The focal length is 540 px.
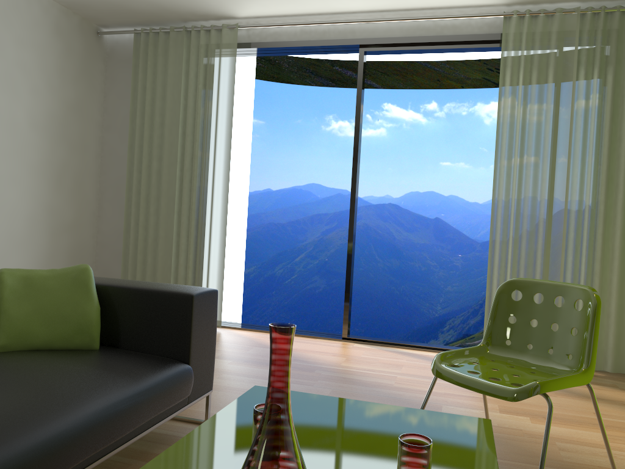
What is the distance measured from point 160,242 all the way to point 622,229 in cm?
363

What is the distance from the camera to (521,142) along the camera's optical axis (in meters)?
3.96

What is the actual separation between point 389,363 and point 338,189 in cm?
706

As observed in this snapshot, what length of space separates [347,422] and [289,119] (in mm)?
9397

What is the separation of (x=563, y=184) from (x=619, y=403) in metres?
1.53

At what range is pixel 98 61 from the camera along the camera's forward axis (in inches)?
196

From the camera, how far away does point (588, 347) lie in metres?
2.01

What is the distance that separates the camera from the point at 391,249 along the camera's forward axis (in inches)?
414

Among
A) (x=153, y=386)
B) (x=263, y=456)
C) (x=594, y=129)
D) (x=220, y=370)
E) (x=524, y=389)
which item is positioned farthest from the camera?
(x=594, y=129)

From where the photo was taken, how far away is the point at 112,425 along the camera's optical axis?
1.69 meters

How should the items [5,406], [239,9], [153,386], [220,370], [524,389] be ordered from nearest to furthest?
[5,406], [524,389], [153,386], [220,370], [239,9]

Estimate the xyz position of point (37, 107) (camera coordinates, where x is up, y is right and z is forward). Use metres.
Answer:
(1.01, -2.19, 4.30)

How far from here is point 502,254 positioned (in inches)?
157

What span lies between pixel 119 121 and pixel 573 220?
3955mm

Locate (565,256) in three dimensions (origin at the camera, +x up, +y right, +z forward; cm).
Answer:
(-16, 183, 392)

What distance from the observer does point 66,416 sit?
1.54 metres

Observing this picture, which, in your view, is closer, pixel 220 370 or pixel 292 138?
pixel 220 370

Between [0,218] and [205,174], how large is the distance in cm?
159

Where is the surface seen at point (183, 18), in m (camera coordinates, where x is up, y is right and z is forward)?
(1.84, -1.10, 4.62)

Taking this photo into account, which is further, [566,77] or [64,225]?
[64,225]

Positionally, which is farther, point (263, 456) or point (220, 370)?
point (220, 370)

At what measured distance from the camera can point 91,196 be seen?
196 inches

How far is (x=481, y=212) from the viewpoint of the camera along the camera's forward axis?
10.1 meters
